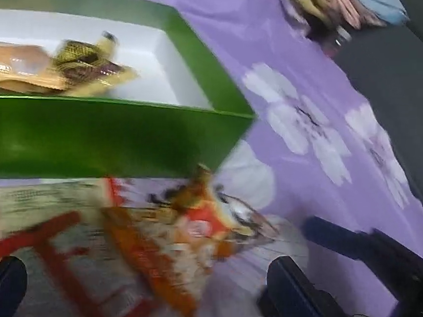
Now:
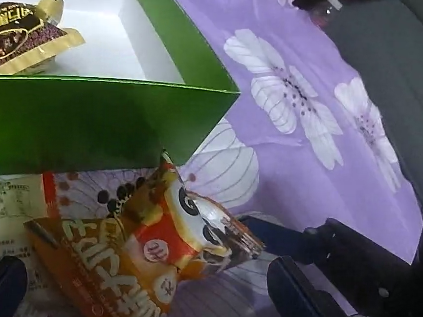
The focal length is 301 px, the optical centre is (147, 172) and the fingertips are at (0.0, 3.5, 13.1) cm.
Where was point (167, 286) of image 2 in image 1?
[209, 253]
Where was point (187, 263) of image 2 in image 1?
[222, 238]
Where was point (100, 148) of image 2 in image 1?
[149, 160]
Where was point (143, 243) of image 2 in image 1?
[189, 223]
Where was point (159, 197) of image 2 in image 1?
[200, 191]
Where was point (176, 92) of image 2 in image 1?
[207, 116]
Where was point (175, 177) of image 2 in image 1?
[210, 178]
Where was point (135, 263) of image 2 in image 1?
[184, 236]
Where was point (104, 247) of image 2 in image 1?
[161, 225]
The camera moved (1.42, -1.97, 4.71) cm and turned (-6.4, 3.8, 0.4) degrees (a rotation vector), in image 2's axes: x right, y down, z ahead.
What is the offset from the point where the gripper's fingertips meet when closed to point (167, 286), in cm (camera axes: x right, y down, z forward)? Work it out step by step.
In image 1: (209, 253)
Lens distortion: small
With the camera's turn undone = (209, 253) rotated by (6.4, -3.8, -0.4) degrees = (188, 217)
Disparity in y = 217 − 286 = -69 px
Pixels from centre = 217 − 172 = 45 px
Depth = (focal length × move down − pixels from centre × move ahead) / disparity = (301 × (-1.97) − 45 × 4.71) / (-69) = (-592.97 − 211.95) / (-69) = -804.92 / (-69) = 11.7 cm
Right of the camera ≈ 0.8 cm
Down from the camera ≈ 4.7 cm
From the fingertips = (right, down, depth) − fingertips = (0.8, 4.7, 11.7) − (0.0, 3.5, 13.1) = (0.8, 1.2, -1.4) cm
Between the fingers? yes
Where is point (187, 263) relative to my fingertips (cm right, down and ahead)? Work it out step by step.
In image 1: (222, 238)
Lens distortion: small
With the camera's turn undone = (222, 238) rotated by (6.4, -3.8, -0.4) degrees = (200, 202)
Disparity in y = 202 − 263 = -61 px
Pixels from centre = 202 − 172 = 30 px
Depth = (focal length × move down − pixels from centre × move ahead) / disparity = (301 × (-1.97) − 30 × 4.71) / (-61) = (-592.97 − 141.3) / (-61) = -734.27 / (-61) = 12.0 cm
Right of the camera ≈ 1.6 cm
Down from the camera ≈ 3.8 cm
From the fingertips = (right, down, depth) − fingertips = (1.6, 3.8, 12.0) − (0.0, 3.5, 13.1) = (1.6, 0.3, -1.1) cm
Between the fingers? yes
